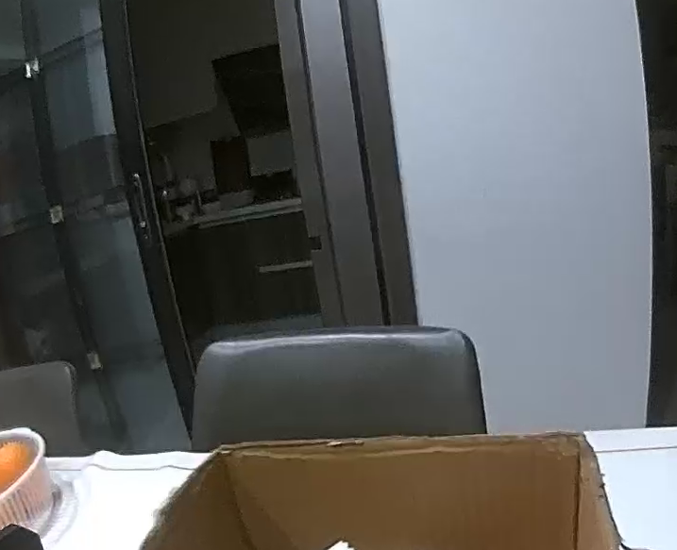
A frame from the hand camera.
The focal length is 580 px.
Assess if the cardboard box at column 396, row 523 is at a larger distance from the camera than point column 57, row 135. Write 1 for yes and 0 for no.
0
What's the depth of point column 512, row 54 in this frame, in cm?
It's about 122.7 cm away.
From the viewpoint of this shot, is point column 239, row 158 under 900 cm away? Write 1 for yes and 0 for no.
1
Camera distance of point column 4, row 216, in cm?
Depth: 178.2 cm.
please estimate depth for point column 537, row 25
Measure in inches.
Roughly 47.1 in.
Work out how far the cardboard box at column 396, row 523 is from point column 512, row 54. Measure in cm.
116.8 cm
